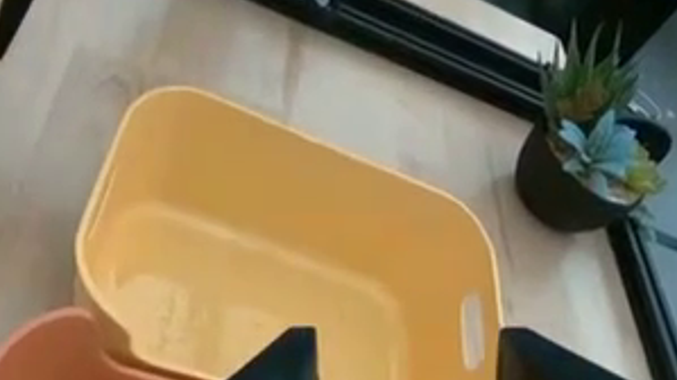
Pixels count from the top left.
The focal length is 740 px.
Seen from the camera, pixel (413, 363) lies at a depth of 40 cm.
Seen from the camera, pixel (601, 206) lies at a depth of 53 cm.
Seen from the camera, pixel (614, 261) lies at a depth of 59 cm.
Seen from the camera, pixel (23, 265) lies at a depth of 34 cm.
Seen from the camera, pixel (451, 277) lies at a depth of 40 cm.
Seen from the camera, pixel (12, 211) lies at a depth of 36 cm.
